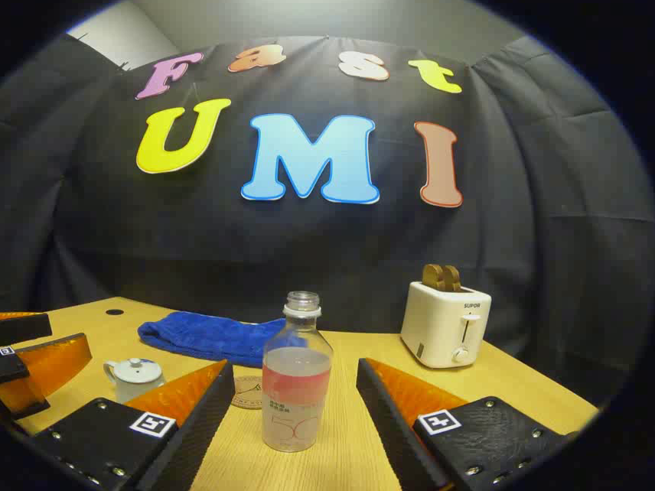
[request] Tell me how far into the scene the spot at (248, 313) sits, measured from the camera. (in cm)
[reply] 61.0 centimetres
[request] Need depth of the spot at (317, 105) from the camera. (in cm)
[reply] 65.6 centimetres
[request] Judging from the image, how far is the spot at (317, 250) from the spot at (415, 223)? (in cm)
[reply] 27.0 centimetres
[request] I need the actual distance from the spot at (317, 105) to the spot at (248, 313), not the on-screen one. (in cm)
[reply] 72.3 centimetres
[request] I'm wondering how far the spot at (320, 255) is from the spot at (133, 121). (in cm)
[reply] 92.8 centimetres
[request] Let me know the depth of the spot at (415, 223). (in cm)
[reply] 62.3 centimetres
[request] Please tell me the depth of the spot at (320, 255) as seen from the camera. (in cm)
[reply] 61.5 centimetres
